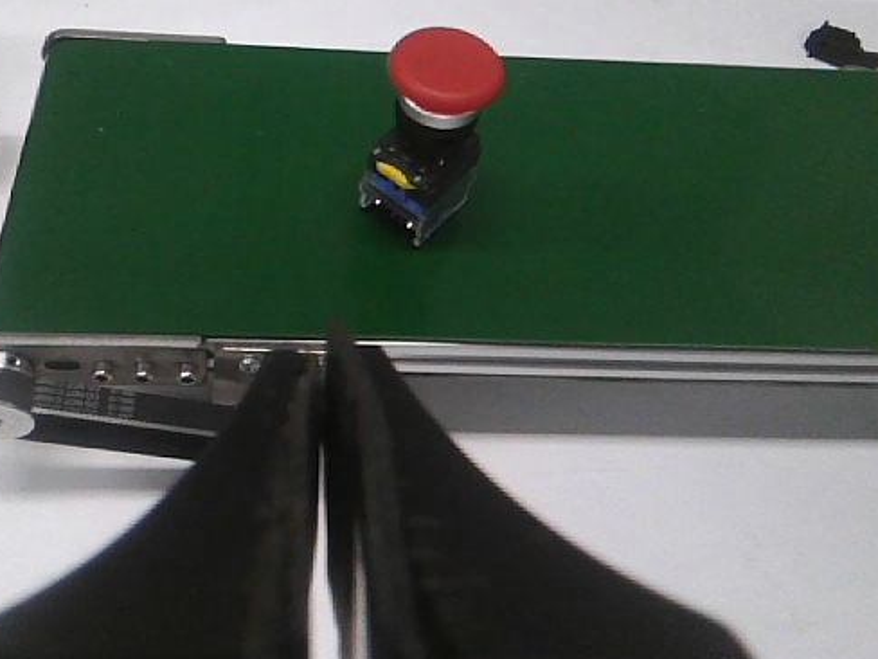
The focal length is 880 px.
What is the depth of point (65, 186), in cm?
34.2
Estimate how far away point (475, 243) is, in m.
0.340
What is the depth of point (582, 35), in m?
0.533
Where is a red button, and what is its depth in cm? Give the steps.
Pixel: (445, 69)
Edge pixels: (389, 71), (504, 71)
Apparent size = 504 − 389 = 115 px
Real size ≈ 4.0 cm
Distance from the camera = focal length × real size / apparent size = 880 × 4.0 / 115 = 30.6 cm
